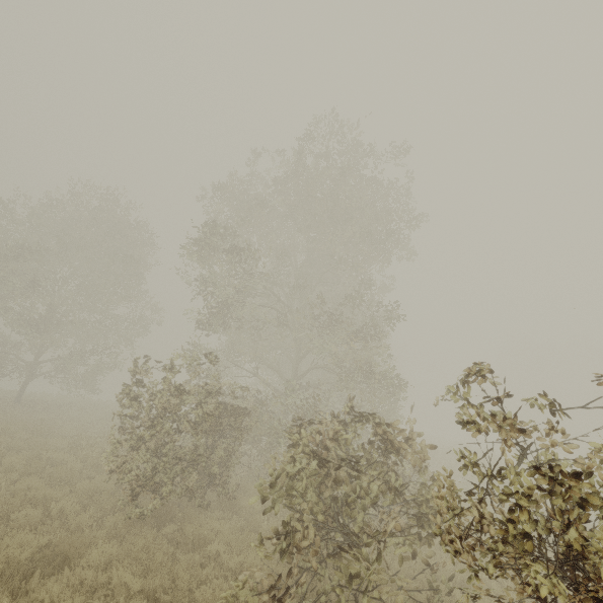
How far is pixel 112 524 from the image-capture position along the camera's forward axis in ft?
23.3

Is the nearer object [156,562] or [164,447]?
[156,562]

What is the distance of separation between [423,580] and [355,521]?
6.61 ft

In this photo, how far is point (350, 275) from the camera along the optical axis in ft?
58.4

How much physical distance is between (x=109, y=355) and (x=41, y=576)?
741 inches

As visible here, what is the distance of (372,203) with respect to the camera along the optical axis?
1594 cm

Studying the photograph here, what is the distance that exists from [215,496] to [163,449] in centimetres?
335

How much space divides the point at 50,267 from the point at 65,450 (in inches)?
623

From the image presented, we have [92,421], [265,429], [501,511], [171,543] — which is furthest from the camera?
[92,421]

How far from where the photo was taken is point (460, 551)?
2.19 meters

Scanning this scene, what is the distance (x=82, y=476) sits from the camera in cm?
1017

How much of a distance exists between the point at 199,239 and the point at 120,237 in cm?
1179

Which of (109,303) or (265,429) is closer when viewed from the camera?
(265,429)

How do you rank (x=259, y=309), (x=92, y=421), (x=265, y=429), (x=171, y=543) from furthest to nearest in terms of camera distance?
1. (x=92, y=421)
2. (x=259, y=309)
3. (x=265, y=429)
4. (x=171, y=543)

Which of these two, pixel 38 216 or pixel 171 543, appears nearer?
pixel 171 543

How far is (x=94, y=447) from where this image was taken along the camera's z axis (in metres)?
12.6

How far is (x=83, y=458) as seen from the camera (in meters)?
11.5

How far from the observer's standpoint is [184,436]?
13367 mm

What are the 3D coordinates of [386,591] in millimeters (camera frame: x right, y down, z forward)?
(1071, 3622, 3984)

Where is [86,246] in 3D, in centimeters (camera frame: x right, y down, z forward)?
(-1391, -358, 2151)
